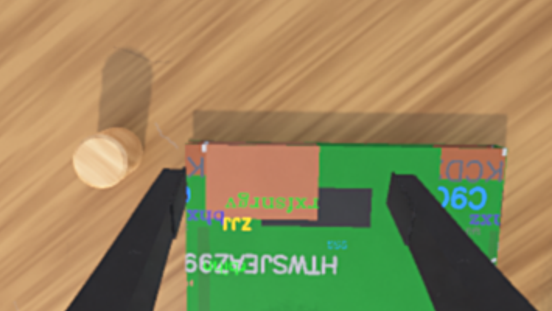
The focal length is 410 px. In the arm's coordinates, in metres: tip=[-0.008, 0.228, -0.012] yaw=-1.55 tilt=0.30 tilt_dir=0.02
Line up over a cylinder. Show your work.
Cylinder: at (108, 157)
Going straight down, the gripper lands at: (280, 154)
Error right in the picture ≈ -0.073 m
Error up in the picture ≈ 0.001 m
Picture right, in the arm's axes = (cos(yaw), sin(yaw)) = (cos(-1.55), sin(-1.55)) = (0.021, -1.000)
Picture up, in the arm's axes = (-sin(yaw), cos(yaw)) = (1.000, 0.021)
Move = error right * picture right + error up * picture up = -0.073 * (0.021, -1.000) + 0.001 * (1.000, 0.021) = (-0.001, 0.073) m
Goal = tip + move = (-0.008, 0.228) + (-0.001, 0.073) = (-0.009, 0.301) m
Length of the move = sqrt((-0.001)^2 + 0.073^2) = 0.073 m
Lined up before the move (within 0.02 m)? 0.073 >= 0.02, so no
